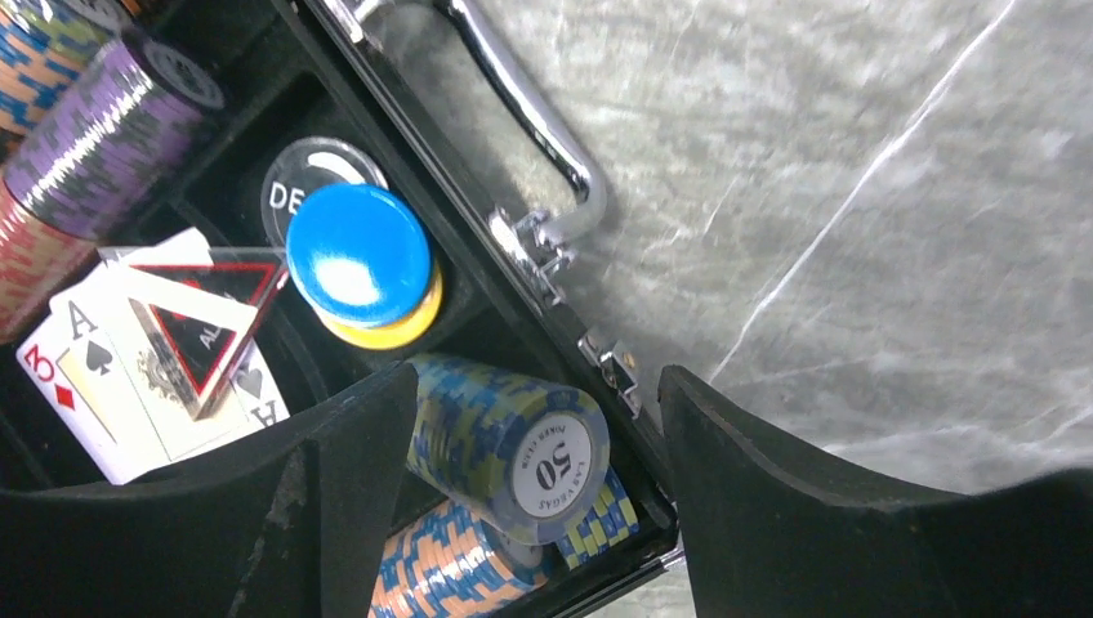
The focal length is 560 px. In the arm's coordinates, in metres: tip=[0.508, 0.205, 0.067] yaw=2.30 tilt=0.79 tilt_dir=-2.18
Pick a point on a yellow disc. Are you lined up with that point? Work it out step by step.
Yellow disc: at (384, 337)
Where the gripper would land if lowered vertically: (534, 376)
Gap right in the image ≈ -0.065 m
Gap up in the image ≈ 0.002 m
Image right, in the arm's axes = (cos(yaw), sin(yaw)) = (cos(2.30), sin(2.30)) = (-0.666, 0.746)
Image up, in the arm's axes = (-sin(yaw), cos(yaw)) = (-0.746, -0.666)
Move = gap right × image right + gap up × image up = -0.065 × (-0.666, 0.746) + 0.002 × (-0.746, -0.666) = (0.042, -0.050) m
New position = tip + move = (0.508, 0.205) + (0.042, -0.050) = (0.550, 0.155) m
Length of the move = √(0.042² + (-0.050)²) = 0.065 m
Lined up (within 0.02 m)? 0.065 ≥ 0.02, so no
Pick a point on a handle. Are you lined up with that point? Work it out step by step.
Handle: at (560, 228)
Where the gripper would land if lowered vertically: (534, 376)
Gap right in the image ≈ 0.001 m
Gap up in the image ≈ 0.039 m
Image right, in the arm's axes = (cos(yaw), sin(yaw)) = (cos(2.30), sin(2.30)) = (-0.666, 0.746)
Image up, in the arm's axes = (-sin(yaw), cos(yaw)) = (-0.746, -0.666)
Move = gap right × image right + gap up × image up = 0.001 × (-0.666, 0.746) + 0.039 × (-0.746, -0.666) = (-0.030, -0.025) m
New position = tip + move = (0.508, 0.205) + (-0.030, -0.025) = (0.478, 0.180) m
Length of the move = √((-0.030)² + (-0.025)²) = 0.039 m
Lined up (within 0.02 m)? 0.039 ≥ 0.02, so no
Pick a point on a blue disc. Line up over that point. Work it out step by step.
Blue disc: at (355, 243)
Where the gripper would land if lowered vertically: (534, 376)
Gap right in the image ≈ -0.069 m
Gap up in the image ≈ 0.035 m
Image right, in the arm's axes = (cos(yaw), sin(yaw)) = (cos(2.30), sin(2.30)) = (-0.666, 0.746)
Image up, in the arm's axes = (-sin(yaw), cos(yaw)) = (-0.746, -0.666)
Move = gap right × image right + gap up × image up = -0.069 × (-0.666, 0.746) + 0.035 × (-0.746, -0.666) = (0.020, -0.075) m
New position = tip + move = (0.508, 0.205) + (0.020, -0.075) = (0.528, 0.130) m
Length of the move = √(0.020² + (-0.075)²) = 0.078 m
Lined up before moving (within 0.02 m)? 0.078 ≥ 0.02, so no
